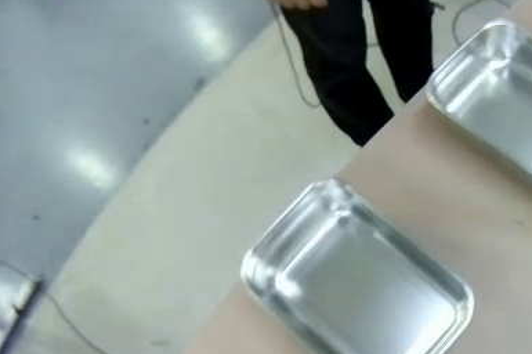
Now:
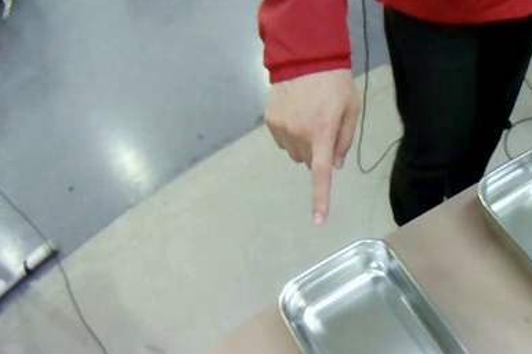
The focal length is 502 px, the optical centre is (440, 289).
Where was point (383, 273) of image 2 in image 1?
[347, 212]
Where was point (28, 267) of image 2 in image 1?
[18, 308]
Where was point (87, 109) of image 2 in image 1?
[29, 134]
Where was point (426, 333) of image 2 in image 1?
[411, 266]
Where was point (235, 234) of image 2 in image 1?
[206, 205]
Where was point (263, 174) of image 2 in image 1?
[217, 137]
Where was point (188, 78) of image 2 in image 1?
[117, 67]
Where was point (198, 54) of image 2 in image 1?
[120, 41]
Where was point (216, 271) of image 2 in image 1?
[198, 248]
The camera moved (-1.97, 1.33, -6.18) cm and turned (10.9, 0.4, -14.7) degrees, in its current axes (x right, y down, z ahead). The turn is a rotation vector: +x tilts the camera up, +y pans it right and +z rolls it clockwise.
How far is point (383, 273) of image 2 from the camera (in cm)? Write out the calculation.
Same point in image 1: (347, 212)
Lens distortion: small
Without the rotation = (347, 212) rotated by (-10.9, -0.4, 14.7) degrees = (355, 286)
Disparity in x = 355 - 383 = -28 px
Pixels from centre = 355 - 440 = -85 px
Depth = (focal length · move right - pixels from centre · move ahead) / disparity = (502 · (-1.97) - (-85) · (-6.18)) / (-28) = (-988.94 - 525.3) / (-28) = -1514.24 / (-28) = 54.1 cm
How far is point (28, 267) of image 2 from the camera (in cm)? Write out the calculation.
Same point in image 1: (18, 308)
Lens distortion: too large to triangulate
Depth ≈ 148.0 cm
